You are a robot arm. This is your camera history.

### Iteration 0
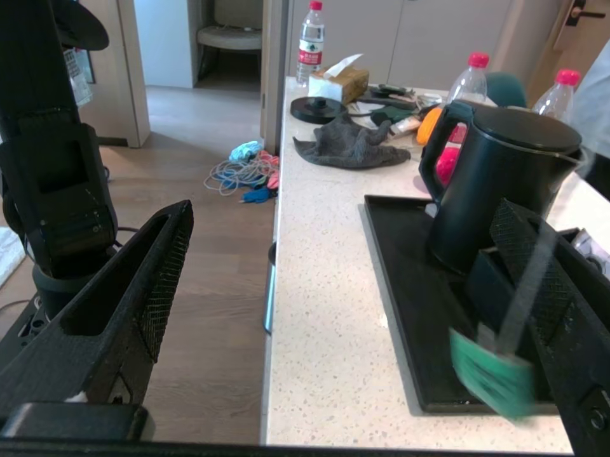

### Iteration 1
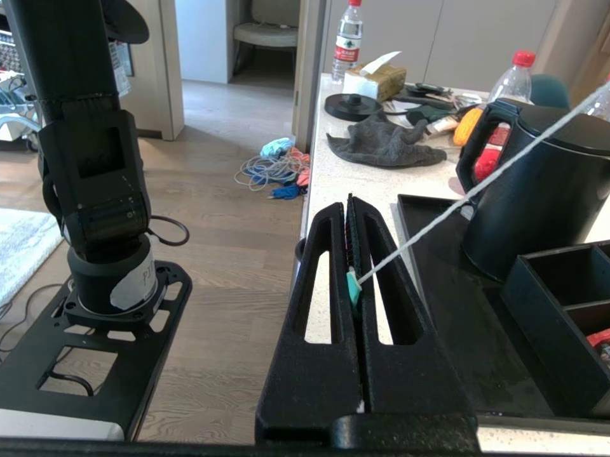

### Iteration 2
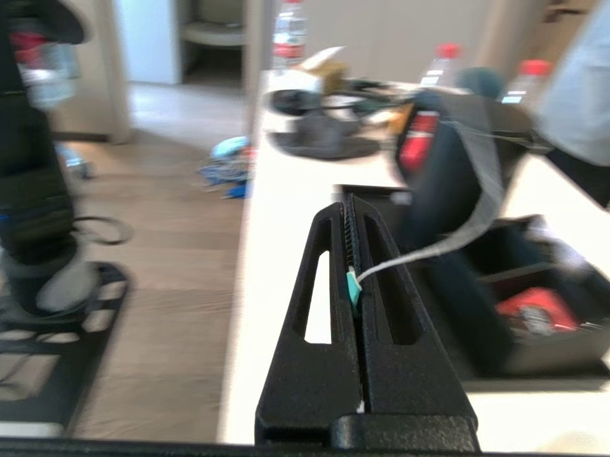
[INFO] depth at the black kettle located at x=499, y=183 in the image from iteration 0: 0.5 m

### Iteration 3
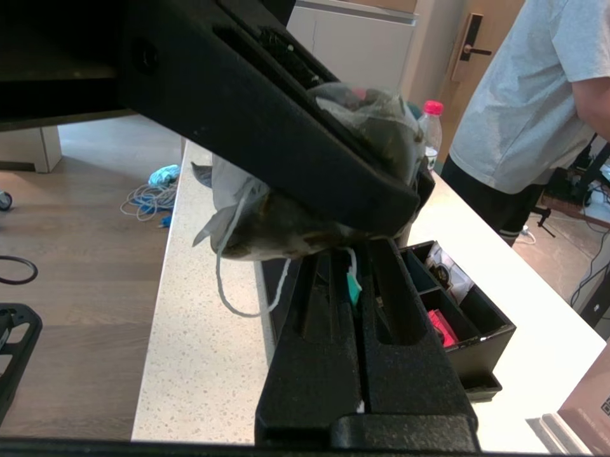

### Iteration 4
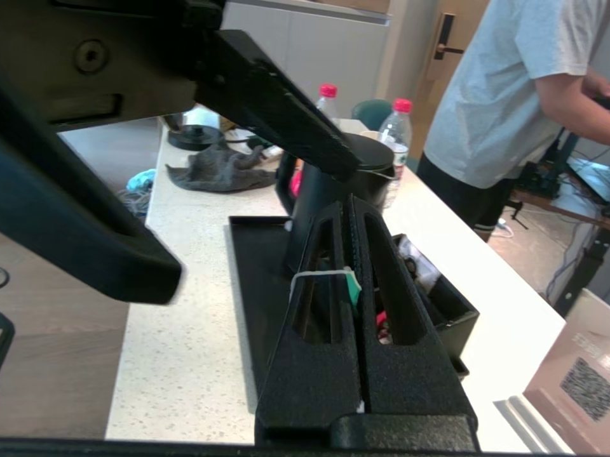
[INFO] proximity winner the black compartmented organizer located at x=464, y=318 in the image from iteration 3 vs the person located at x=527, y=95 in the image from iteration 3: the black compartmented organizer

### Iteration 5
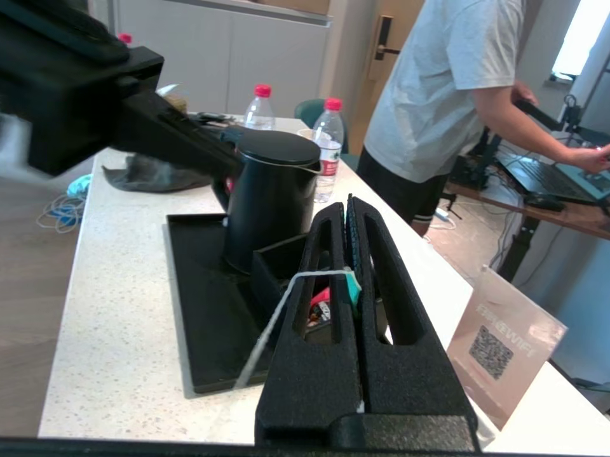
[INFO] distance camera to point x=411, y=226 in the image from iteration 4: 0.8 m
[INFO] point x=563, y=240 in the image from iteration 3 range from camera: 2.5 m
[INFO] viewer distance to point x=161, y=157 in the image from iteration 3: 2.9 m
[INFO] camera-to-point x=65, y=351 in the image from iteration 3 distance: 1.5 m
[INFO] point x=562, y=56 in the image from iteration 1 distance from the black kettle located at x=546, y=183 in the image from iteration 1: 2.2 m
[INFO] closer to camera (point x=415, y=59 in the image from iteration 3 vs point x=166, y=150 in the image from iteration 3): point x=415, y=59 in the image from iteration 3
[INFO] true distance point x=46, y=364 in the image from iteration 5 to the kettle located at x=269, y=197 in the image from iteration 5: 1.3 m
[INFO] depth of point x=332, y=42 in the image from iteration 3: 2.1 m
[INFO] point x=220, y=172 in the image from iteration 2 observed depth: 2.4 m
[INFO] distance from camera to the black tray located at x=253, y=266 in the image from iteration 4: 0.6 m
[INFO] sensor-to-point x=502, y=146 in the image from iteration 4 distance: 1.1 m
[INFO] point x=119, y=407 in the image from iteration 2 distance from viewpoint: 1.2 m
